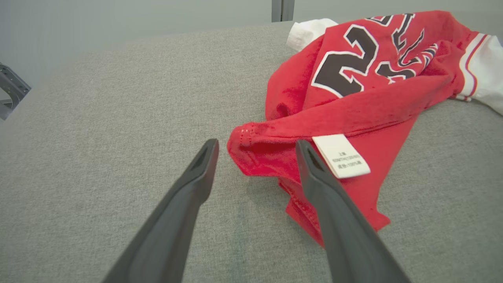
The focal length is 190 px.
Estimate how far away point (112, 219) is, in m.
0.160
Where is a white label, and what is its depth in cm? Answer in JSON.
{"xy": [341, 155], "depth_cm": 12.1}
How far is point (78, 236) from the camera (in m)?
0.153
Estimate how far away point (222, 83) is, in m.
0.249
